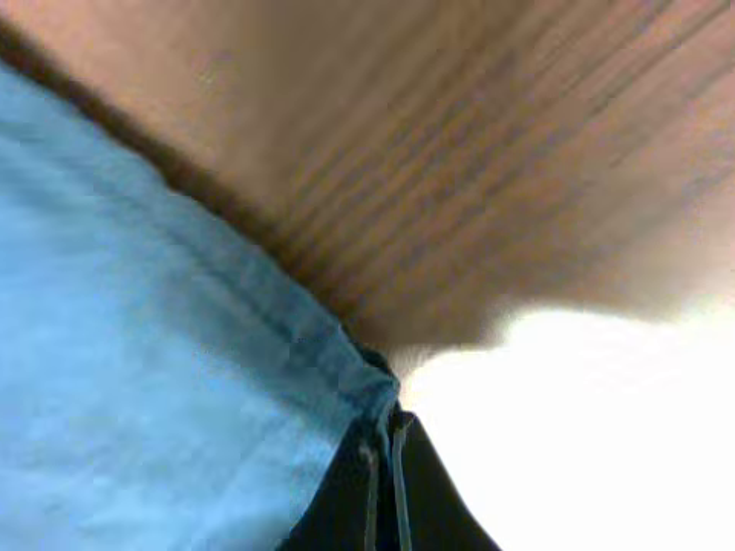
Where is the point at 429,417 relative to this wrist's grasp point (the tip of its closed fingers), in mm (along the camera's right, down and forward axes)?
(11, -2, 19)

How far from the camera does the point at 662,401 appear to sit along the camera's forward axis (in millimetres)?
99

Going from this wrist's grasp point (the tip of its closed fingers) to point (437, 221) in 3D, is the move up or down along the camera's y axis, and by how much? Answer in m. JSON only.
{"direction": "up", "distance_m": 0.045}

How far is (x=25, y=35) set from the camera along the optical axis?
0.107m

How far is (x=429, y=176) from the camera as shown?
9.6 centimetres

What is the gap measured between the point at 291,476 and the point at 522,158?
3.65 inches

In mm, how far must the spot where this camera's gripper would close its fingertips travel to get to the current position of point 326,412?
25

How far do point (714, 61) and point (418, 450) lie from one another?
0.260 feet

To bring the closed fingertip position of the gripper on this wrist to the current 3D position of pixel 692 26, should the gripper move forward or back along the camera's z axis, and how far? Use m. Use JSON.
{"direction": "back", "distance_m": 0.018}

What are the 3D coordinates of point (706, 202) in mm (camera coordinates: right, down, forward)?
(60, -13, 85)

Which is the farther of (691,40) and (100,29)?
(100,29)

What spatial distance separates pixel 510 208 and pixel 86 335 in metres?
0.105

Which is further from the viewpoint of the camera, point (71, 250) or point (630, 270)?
point (71, 250)

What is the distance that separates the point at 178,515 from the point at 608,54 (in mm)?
149

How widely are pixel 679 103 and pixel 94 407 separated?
14.7 centimetres

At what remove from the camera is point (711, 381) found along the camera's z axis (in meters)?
0.095

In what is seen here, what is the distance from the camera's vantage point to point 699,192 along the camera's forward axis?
0.085 metres

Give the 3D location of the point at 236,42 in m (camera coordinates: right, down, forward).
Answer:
(-0.025, -0.045, 0.096)

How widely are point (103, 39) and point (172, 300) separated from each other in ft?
0.187

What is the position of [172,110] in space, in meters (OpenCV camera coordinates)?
(-0.041, -0.034, 0.105)

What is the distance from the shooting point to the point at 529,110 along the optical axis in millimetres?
87

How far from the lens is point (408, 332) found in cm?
10.8

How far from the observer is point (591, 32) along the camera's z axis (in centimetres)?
8.1

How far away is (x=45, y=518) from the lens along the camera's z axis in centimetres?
14.7
